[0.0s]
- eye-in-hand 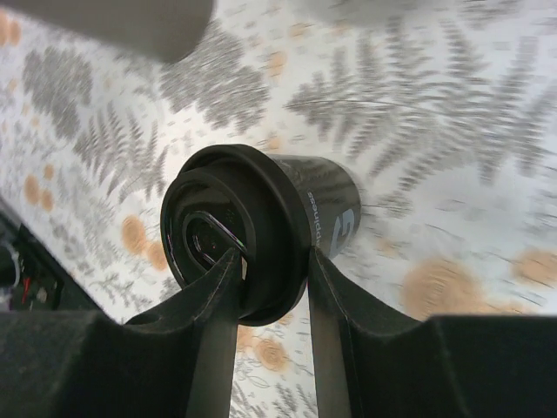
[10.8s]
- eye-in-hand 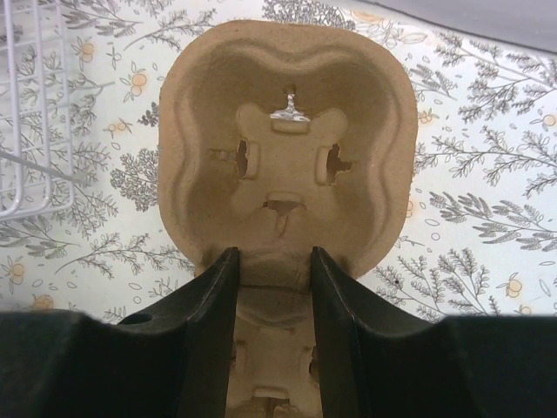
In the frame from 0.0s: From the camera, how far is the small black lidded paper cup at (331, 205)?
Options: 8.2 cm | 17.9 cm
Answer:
17.9 cm
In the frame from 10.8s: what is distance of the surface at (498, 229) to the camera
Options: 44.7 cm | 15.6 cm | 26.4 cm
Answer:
26.4 cm
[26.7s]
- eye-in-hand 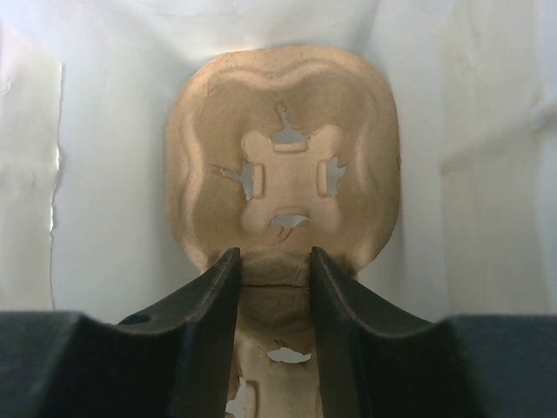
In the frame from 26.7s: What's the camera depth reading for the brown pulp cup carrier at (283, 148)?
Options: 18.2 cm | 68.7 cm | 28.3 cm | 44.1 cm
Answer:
18.2 cm
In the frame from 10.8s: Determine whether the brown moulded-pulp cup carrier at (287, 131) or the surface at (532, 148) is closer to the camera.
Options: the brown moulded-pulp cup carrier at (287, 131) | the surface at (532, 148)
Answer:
the brown moulded-pulp cup carrier at (287, 131)
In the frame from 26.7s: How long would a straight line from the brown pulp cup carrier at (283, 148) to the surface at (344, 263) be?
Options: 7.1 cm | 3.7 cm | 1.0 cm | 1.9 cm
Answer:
7.1 cm
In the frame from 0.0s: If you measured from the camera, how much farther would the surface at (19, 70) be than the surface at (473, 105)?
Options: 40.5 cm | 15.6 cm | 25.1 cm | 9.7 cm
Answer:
25.1 cm
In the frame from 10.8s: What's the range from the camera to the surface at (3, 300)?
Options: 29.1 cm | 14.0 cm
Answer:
29.1 cm
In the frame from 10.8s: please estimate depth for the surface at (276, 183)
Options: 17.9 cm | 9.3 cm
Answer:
17.9 cm
